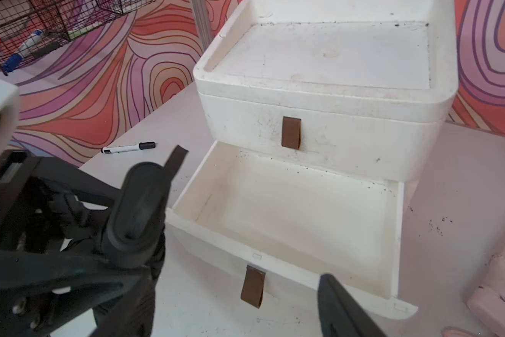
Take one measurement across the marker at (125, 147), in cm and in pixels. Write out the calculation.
Actual size ≈ 14.4 cm
Edges: (101, 151), (155, 144)
Size in pixels = √((155 − 101)² + (151 − 144)²) = 54 px
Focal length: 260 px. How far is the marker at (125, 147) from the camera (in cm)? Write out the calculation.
Depth = focal length × actual size ÷ size in pixels = 260 × 14.4 ÷ 54 = 69.3 cm
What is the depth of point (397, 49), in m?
0.295
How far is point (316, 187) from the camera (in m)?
0.371
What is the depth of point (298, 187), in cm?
37.8
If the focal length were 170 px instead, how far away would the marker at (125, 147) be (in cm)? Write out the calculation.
Depth = focal length × actual size ÷ size in pixels = 170 × 14.4 ÷ 54 = 45.3 cm
